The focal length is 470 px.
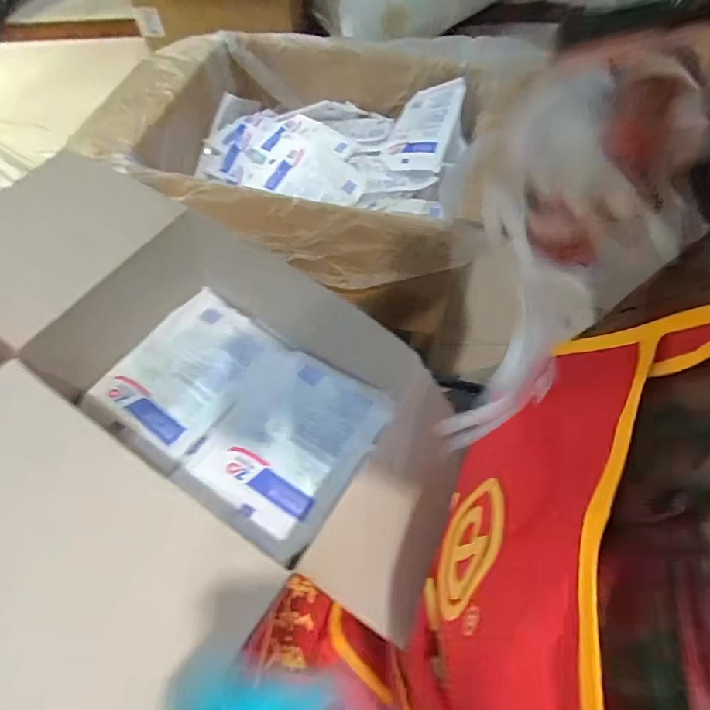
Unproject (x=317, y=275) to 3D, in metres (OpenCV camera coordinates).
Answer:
(-0.061, -0.130, 0.772)

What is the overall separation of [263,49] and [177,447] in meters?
0.886

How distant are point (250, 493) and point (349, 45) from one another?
34.74 inches

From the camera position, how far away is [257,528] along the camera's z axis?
16.35 inches

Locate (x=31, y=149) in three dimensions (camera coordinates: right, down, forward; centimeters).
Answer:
(-115.3, -73.0, 167.1)

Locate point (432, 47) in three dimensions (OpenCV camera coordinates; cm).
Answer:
(14.4, -57.5, 88.8)

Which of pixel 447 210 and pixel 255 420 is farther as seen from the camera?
pixel 447 210

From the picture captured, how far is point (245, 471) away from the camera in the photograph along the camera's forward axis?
0.438 metres

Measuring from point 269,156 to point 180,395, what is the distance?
1.826ft

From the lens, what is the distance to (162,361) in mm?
494

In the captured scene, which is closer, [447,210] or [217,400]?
[217,400]

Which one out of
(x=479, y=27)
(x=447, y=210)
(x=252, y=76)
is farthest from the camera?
(x=479, y=27)

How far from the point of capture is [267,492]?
0.432 m

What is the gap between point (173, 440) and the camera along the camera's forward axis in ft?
1.476

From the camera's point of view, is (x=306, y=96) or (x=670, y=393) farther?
(x=306, y=96)

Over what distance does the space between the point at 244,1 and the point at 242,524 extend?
1.879m

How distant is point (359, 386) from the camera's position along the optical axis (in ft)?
1.640

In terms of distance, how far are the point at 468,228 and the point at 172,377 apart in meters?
0.448

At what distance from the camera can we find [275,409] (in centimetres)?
48.1

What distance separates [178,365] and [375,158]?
1.909 ft

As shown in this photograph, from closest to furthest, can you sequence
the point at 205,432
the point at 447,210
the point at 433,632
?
the point at 433,632 → the point at 205,432 → the point at 447,210

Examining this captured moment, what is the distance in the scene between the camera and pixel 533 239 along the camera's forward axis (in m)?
0.225

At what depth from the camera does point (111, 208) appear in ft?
1.316
